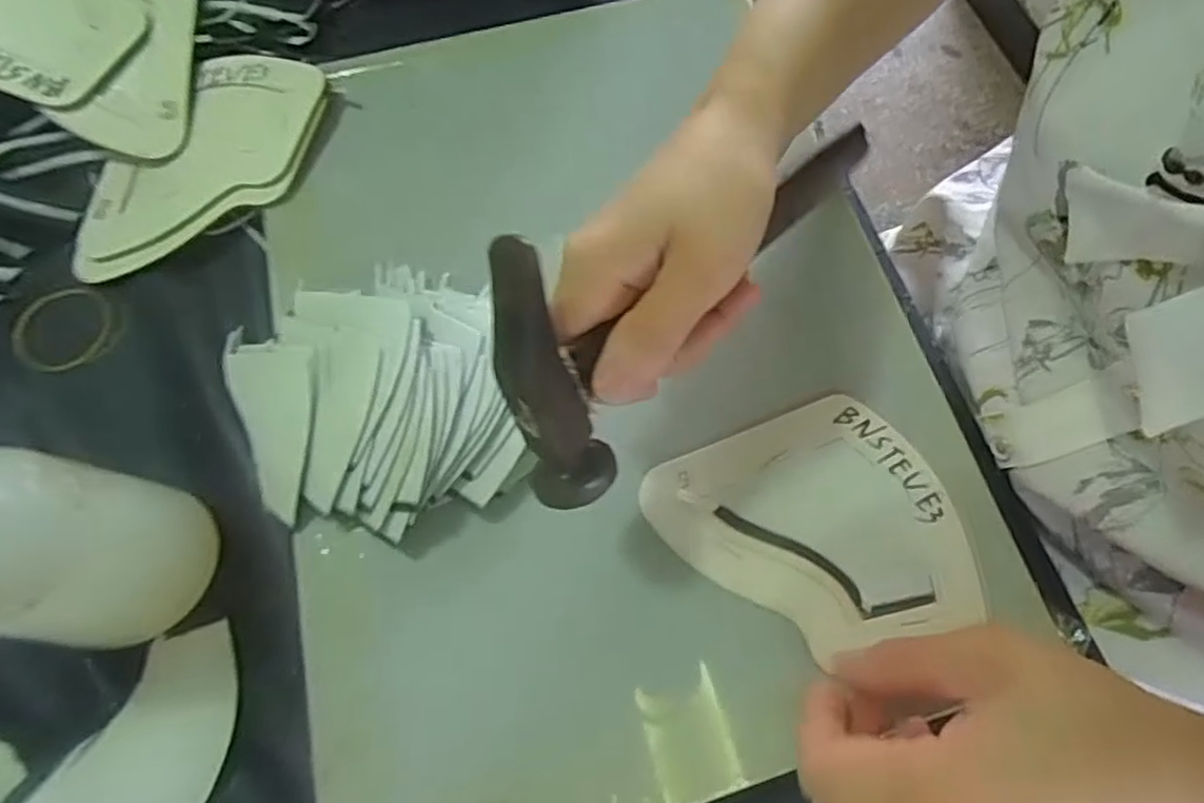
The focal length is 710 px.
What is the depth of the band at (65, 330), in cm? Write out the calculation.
Endpoints: (10, 329), (119, 329)
Real size ~ 5.4 cm
Apparent size = 119 - 10 = 109 px
Depth = focal length * real size / apparent size = 710 * 5.4 / 109 = 35.2 cm
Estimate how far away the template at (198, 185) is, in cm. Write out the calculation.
Endpoints: (305, 62), (95, 283)
Real size ~ 15.9 cm
Apparent size = sqrt((305 - 95)**2 + (283 - 62)**2) = 305 px
Depth = focal length * real size / apparent size = 710 * 15.9 / 305 = 37.0 cm
